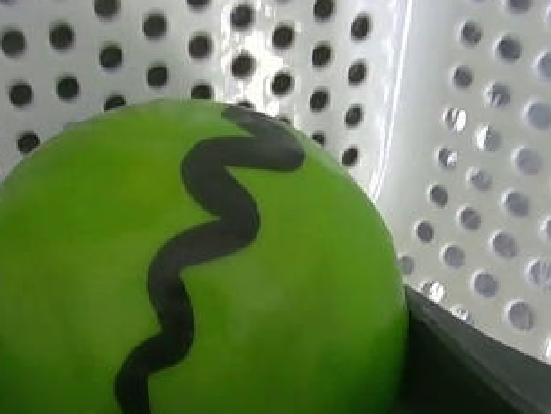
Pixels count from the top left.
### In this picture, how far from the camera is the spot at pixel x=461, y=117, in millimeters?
approximately 185mm

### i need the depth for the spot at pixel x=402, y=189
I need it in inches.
approximately 8.0in

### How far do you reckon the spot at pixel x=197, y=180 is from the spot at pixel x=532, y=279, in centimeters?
approximately 10.4cm

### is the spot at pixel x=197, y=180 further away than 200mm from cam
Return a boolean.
false

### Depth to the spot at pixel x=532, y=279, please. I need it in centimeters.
approximately 17.5cm

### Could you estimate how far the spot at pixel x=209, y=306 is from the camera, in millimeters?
approximately 96mm

